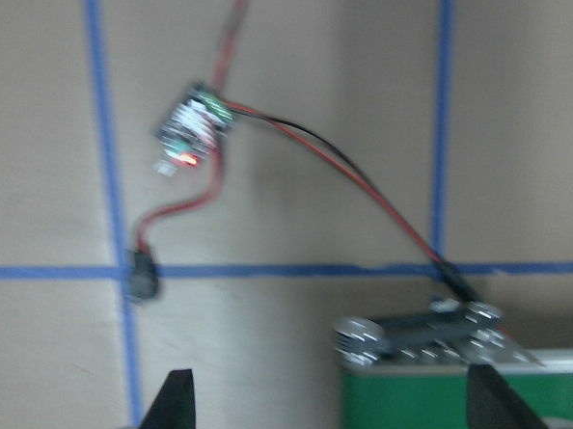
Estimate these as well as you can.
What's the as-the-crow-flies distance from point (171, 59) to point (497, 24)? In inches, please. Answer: Somewhere around 9.2 in.
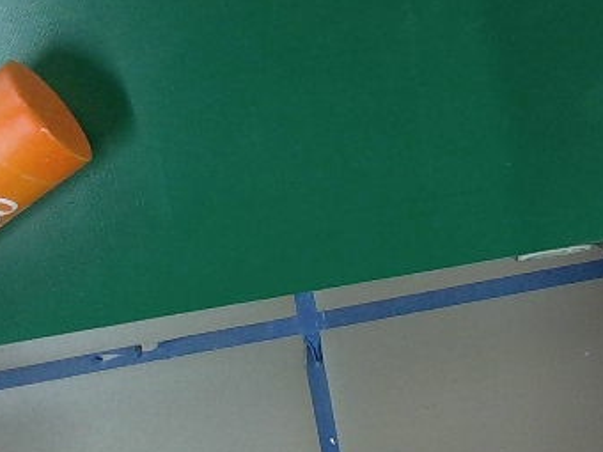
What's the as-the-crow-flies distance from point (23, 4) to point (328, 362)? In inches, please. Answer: Somewhere around 8.7 in.
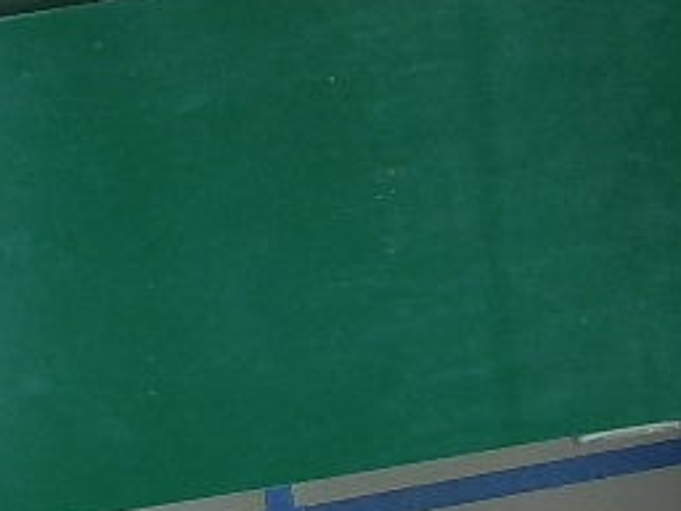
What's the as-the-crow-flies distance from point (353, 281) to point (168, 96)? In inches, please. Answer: Somewhere around 3.0 in.
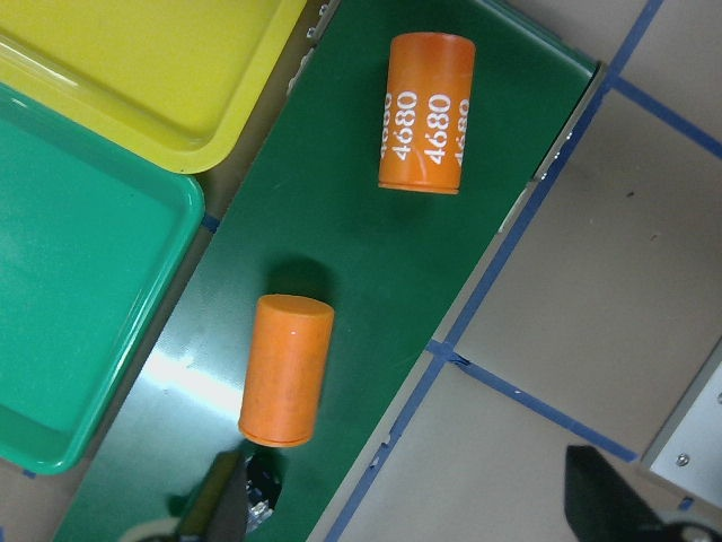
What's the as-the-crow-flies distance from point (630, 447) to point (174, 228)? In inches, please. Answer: Somewhere around 15.5 in.
